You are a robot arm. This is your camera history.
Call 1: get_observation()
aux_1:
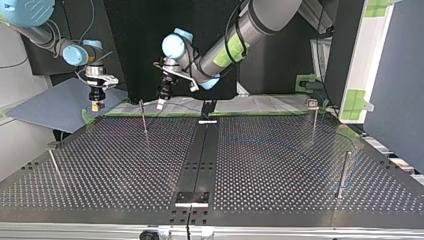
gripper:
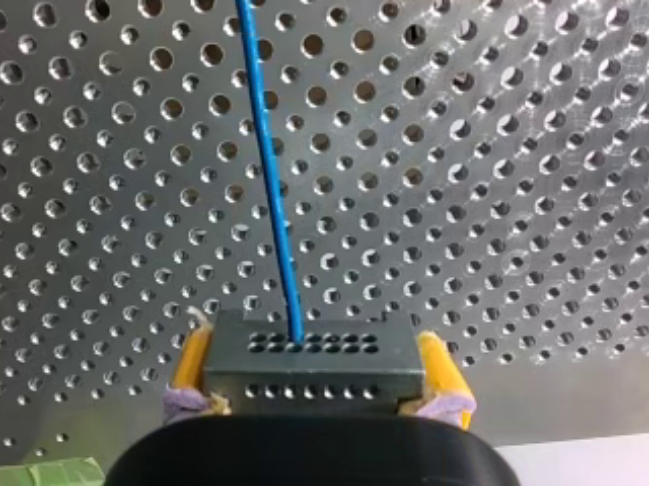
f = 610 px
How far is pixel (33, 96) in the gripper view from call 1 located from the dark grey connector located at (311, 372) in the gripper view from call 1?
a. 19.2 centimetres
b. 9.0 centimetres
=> a
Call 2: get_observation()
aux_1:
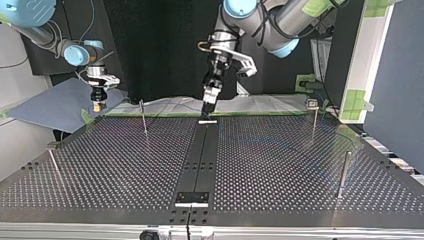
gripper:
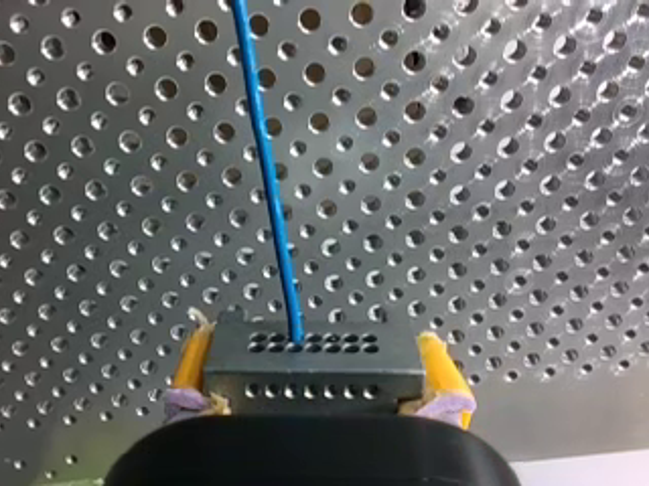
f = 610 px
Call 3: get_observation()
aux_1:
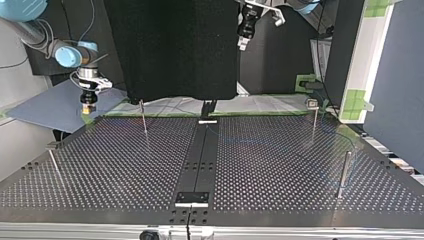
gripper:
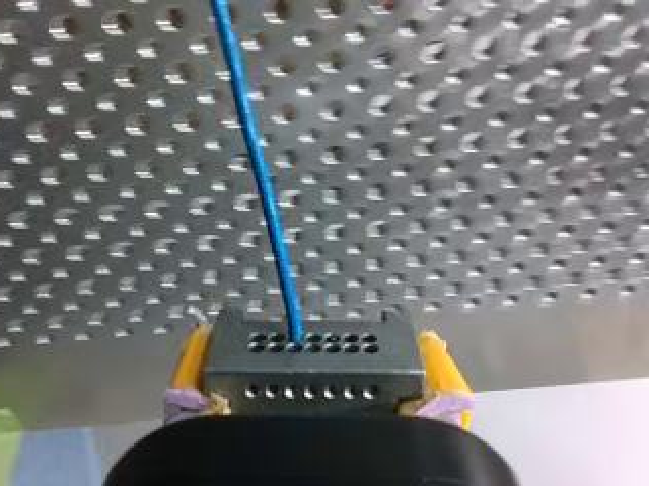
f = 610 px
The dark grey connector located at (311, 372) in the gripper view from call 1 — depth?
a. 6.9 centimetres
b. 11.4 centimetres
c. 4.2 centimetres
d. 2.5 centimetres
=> b
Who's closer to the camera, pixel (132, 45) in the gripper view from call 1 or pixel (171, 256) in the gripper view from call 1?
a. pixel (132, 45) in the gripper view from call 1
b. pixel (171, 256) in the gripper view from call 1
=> a
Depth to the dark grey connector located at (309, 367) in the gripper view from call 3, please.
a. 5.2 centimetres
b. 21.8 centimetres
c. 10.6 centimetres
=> c
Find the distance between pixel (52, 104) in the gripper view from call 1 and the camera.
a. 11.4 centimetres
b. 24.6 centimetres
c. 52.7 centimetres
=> b
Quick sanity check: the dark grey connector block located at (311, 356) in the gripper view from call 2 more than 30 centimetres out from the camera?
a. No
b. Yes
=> a
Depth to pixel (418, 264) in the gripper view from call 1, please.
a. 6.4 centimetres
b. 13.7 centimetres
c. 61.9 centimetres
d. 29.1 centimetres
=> d
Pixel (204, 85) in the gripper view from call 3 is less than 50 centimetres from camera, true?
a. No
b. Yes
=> b
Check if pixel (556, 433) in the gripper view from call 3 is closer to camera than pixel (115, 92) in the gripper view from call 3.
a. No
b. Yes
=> a
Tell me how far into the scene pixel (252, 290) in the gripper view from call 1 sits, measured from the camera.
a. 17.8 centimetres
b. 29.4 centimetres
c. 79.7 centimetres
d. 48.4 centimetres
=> b
